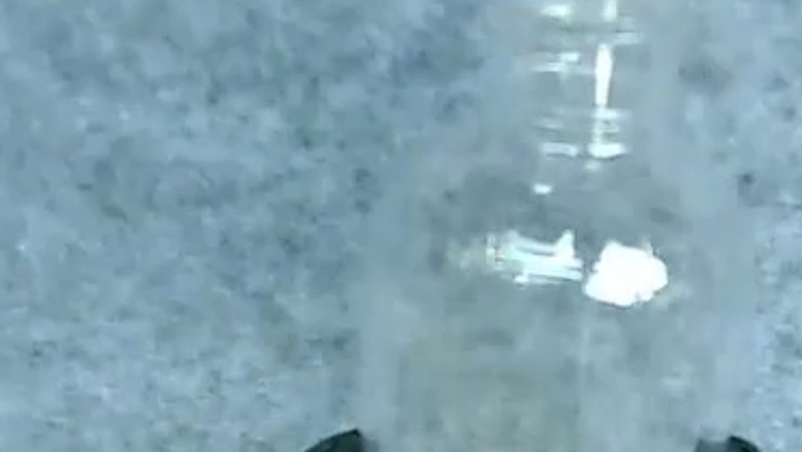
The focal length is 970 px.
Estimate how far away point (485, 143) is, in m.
0.12
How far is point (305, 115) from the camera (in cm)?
12.0
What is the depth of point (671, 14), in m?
0.12
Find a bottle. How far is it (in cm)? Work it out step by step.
Pixel: (558, 280)
Edges: (366, 370), (719, 385)
Apparent size = √((719 - 366)² + (385 - 370)²) = 353 px
True size ≈ 4.7 cm
Distance = focal length · true size / apparent size = 970 · 4.7 / 353 = 12.9 cm
